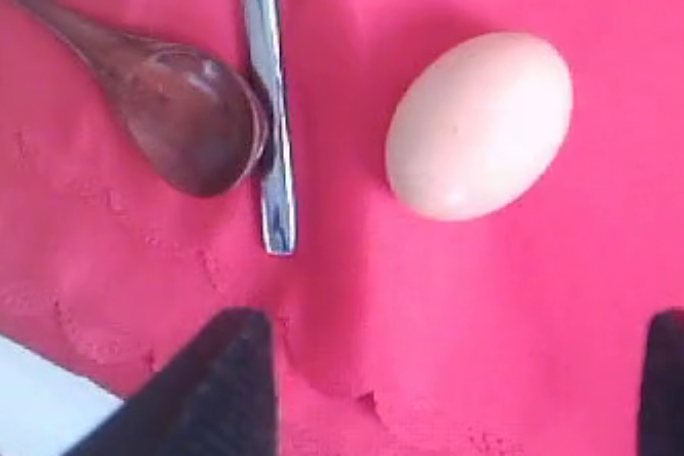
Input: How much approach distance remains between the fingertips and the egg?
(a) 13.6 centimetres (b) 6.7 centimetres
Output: a
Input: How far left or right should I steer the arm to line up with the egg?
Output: right 0.7 centimetres
